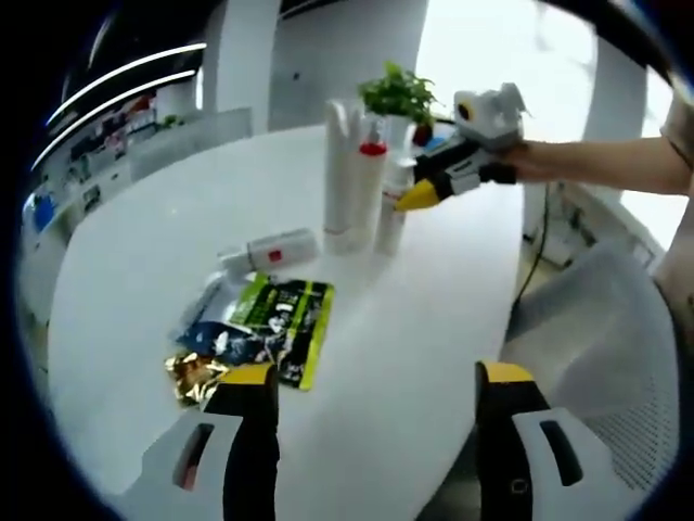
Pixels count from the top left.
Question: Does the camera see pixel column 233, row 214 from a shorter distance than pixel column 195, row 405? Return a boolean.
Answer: False

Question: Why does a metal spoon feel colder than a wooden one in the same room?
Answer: Metal conducts heat away from your hand faster than wood does.

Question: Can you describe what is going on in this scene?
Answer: A person's arm reaches in from the right with a yellow-tipped gripper at a group of upright white bottles. Shiny packets and a bottle on its side lie on a white table, and another gripper's jaws show at the bottom of the view. Behind them is a bright, office-like room.

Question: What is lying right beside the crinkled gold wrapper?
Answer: A shiny black and green packet

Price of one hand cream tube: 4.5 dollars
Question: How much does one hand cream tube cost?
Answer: 4.5 dollars

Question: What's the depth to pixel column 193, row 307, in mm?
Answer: 198 mm

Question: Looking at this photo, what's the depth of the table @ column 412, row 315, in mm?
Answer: 234 mm

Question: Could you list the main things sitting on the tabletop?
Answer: Bottles, shiny packets and a leafy plant

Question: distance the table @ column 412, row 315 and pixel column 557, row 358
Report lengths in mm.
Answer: 194 mm

